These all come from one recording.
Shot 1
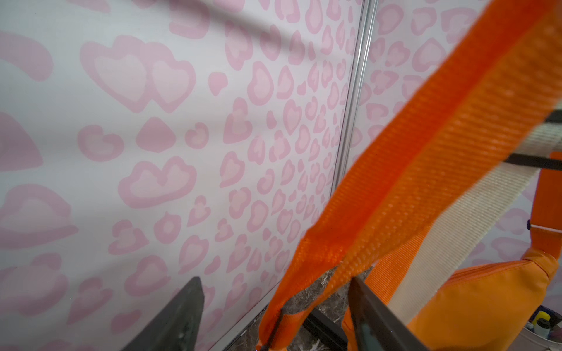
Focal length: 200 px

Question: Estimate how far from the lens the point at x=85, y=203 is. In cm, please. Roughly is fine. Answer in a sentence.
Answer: The range from the camera to the point at x=85, y=203 is 22 cm.

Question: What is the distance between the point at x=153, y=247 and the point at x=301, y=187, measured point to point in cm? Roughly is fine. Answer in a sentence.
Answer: The vector from the point at x=153, y=247 to the point at x=301, y=187 has a length of 39 cm.

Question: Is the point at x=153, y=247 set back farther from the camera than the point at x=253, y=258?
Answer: No.

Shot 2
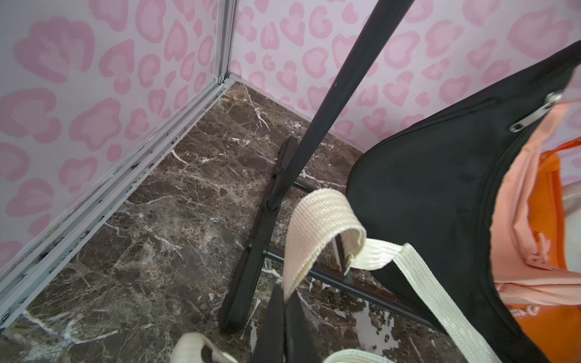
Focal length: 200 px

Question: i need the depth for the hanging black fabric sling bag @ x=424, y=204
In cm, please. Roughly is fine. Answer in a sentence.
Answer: The camera is separated from the hanging black fabric sling bag @ x=424, y=204 by 26 cm.

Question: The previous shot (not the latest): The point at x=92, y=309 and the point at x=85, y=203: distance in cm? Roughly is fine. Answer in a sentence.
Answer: The real-world distance between the point at x=92, y=309 and the point at x=85, y=203 is approximately 13 cm.

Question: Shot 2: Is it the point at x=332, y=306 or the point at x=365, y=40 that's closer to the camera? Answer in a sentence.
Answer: In the depth comparison of the point at x=332, y=306 and the point at x=365, y=40, the closer one is the point at x=365, y=40.

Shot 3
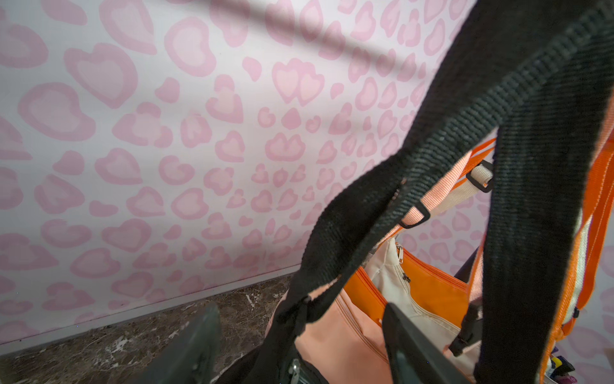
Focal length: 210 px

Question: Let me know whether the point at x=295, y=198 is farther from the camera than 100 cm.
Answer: No.

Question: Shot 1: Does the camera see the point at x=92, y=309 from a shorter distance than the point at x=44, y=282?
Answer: No.

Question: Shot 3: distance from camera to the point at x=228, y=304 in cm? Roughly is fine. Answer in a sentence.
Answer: Measured from the camera, the point at x=228, y=304 is 54 cm away.

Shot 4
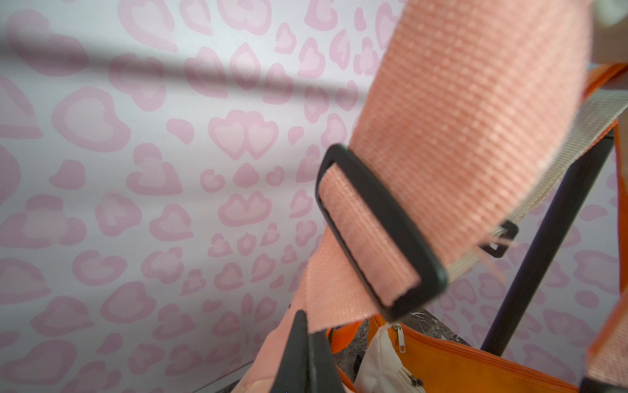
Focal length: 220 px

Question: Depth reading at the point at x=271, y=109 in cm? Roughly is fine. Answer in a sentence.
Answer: In camera coordinates, the point at x=271, y=109 has a depth of 39 cm.

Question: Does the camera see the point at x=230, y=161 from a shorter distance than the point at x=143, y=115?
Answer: No.

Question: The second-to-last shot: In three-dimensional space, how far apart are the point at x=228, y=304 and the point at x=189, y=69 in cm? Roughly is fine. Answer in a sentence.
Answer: The distance from the point at x=228, y=304 to the point at x=189, y=69 is 49 cm.

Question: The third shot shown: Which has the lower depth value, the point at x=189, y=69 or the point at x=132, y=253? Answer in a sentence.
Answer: Between the point at x=189, y=69 and the point at x=132, y=253, the lens is nearest to the point at x=189, y=69.

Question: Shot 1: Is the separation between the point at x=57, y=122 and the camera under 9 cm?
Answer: No.

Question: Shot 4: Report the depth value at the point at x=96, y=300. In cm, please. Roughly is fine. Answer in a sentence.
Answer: As far as I can tell, the point at x=96, y=300 is 33 cm from the camera.

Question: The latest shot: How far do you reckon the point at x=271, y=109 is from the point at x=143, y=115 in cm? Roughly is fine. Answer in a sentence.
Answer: The real-world distance between the point at x=271, y=109 and the point at x=143, y=115 is approximately 19 cm.

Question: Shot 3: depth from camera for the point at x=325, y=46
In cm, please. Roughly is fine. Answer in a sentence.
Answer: The point at x=325, y=46 sits 42 cm from the camera.

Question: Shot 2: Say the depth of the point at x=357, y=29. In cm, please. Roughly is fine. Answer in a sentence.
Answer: From where the picture was taken, the point at x=357, y=29 is about 46 cm away.

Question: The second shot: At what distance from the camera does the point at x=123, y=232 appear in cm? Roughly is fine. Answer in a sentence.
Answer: The distance between the lens and the point at x=123, y=232 is 32 cm.

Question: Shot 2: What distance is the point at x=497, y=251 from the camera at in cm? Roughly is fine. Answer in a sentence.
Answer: The picture puts the point at x=497, y=251 at a depth of 28 cm.

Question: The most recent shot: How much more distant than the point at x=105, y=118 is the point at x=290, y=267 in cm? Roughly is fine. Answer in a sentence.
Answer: The point at x=290, y=267 is more remote from the camera than the point at x=105, y=118 by 24 cm.

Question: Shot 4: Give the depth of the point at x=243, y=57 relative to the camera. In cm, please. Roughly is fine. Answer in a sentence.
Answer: The point at x=243, y=57 lies at roughly 34 cm from the camera.

